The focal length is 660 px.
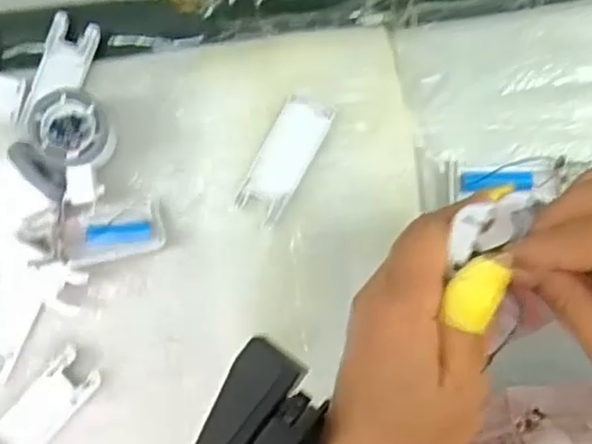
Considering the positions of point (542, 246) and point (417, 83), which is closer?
point (542, 246)

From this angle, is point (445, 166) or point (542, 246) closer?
point (542, 246)

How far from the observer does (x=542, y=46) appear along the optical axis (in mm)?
503

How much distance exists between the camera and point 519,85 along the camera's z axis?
0.51 metres

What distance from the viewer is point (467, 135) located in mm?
502

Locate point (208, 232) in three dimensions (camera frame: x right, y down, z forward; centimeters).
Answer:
(-7.0, 0.8, 52.2)

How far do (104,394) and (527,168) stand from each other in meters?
0.37

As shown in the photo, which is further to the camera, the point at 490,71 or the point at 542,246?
the point at 490,71

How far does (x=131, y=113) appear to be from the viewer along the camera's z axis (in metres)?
0.53

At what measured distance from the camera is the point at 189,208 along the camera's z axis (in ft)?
1.73

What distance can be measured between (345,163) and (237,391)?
0.861 feet

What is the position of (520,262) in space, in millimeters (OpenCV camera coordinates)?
(90, 16, 266)

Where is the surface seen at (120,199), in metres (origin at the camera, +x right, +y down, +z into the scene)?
(-0.142, -0.018, 0.527)

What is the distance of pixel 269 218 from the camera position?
510 millimetres

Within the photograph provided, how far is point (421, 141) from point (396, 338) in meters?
0.28

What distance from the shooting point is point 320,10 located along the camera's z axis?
1.723ft

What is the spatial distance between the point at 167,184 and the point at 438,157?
0.703 ft

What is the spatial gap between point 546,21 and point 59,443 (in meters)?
0.51

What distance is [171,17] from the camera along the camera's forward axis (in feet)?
1.79

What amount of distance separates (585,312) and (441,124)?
10.33 inches

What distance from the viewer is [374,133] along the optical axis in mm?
507
